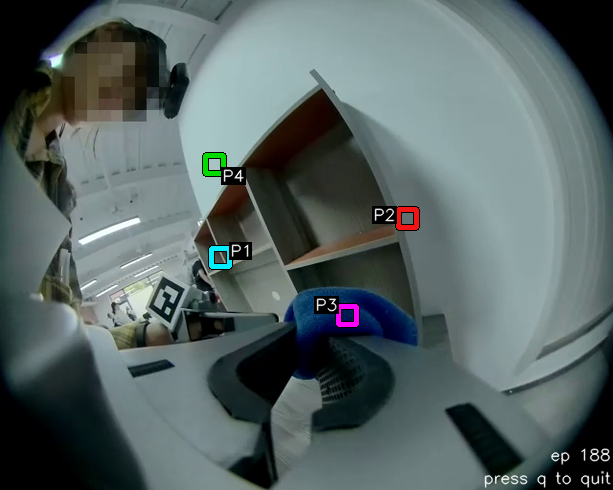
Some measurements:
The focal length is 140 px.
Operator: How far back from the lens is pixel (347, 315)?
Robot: 8.5 cm.
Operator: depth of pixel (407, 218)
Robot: 28.4 cm.
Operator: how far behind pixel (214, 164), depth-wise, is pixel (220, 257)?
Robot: 18.3 cm.
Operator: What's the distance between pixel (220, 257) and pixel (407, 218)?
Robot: 89.1 cm.
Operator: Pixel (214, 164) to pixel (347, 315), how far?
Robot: 84.1 cm.
